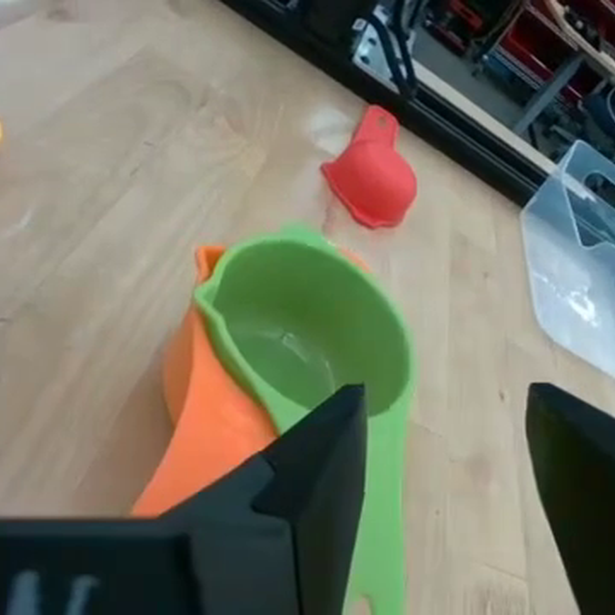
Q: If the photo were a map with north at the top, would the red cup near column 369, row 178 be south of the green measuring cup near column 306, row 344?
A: no
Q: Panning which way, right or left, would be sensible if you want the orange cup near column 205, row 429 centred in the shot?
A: left
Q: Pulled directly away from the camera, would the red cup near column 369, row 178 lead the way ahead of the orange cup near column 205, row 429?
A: yes
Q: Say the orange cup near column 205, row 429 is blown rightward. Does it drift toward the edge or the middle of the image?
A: the middle
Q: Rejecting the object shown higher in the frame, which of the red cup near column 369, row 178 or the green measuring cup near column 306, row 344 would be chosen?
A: the green measuring cup
